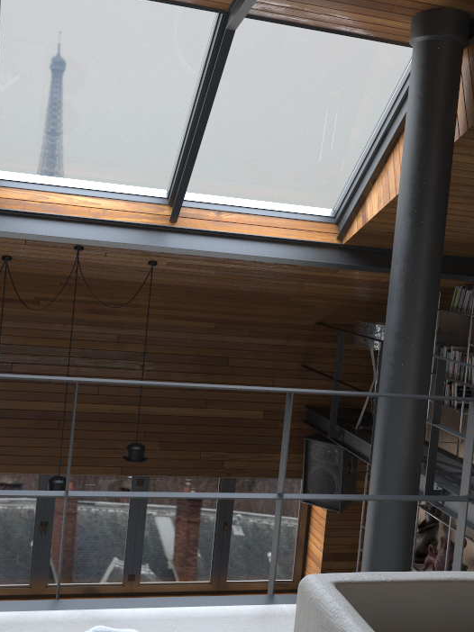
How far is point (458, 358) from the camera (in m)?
7.094
